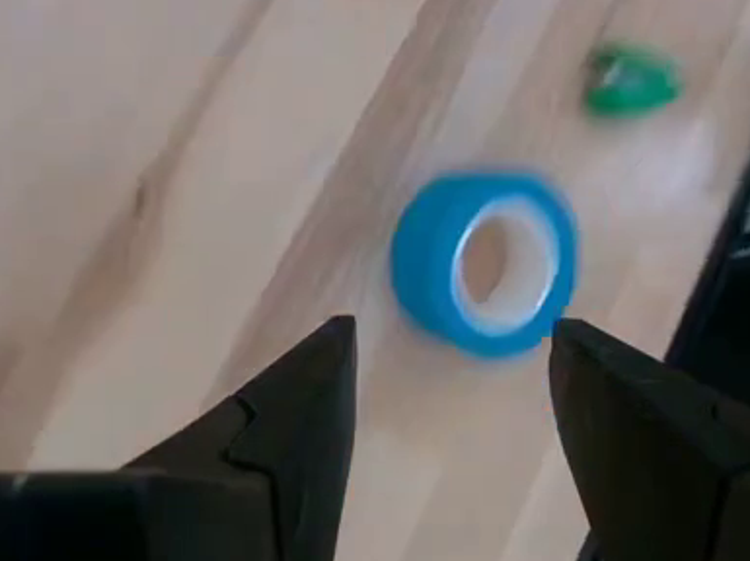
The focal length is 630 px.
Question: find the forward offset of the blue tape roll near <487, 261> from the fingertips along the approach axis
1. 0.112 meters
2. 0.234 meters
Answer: 1. 0.112 meters

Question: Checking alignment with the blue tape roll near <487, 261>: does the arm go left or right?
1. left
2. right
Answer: 2. right

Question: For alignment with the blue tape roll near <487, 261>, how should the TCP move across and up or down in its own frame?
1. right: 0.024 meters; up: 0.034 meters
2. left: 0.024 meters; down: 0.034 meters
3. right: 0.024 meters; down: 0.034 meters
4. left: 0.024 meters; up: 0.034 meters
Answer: 3. right: 0.024 meters; down: 0.034 meters

